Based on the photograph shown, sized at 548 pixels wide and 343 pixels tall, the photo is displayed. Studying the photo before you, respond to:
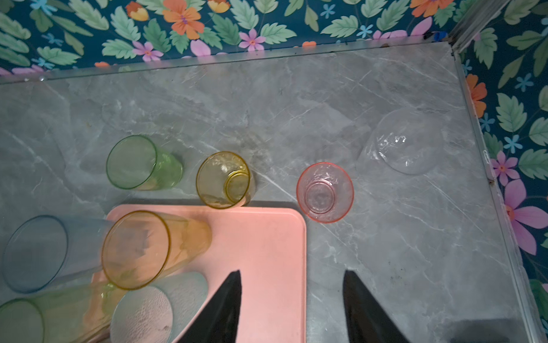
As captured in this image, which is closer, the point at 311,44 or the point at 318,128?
the point at 318,128

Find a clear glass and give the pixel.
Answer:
[401, 143]

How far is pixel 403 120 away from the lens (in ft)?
1.250

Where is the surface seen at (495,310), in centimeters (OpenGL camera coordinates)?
(36.0, -21.2, -29.9)

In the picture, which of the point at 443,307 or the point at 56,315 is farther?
the point at 443,307

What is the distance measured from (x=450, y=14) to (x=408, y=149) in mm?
296

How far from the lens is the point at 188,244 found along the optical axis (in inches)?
11.80

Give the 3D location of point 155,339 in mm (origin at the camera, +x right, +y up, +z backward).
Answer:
(-138, -185, -252)

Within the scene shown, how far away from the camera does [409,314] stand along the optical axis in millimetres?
316

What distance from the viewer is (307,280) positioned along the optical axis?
349mm

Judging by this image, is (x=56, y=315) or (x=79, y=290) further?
(x=79, y=290)

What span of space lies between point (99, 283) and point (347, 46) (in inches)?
24.90

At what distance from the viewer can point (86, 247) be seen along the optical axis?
285 mm

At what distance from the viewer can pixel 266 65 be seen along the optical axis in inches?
17.61

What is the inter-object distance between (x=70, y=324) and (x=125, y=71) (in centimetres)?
46.6

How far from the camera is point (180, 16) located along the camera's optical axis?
0.405m

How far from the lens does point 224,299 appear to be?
0.075 m

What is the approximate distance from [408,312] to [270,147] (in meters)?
0.360
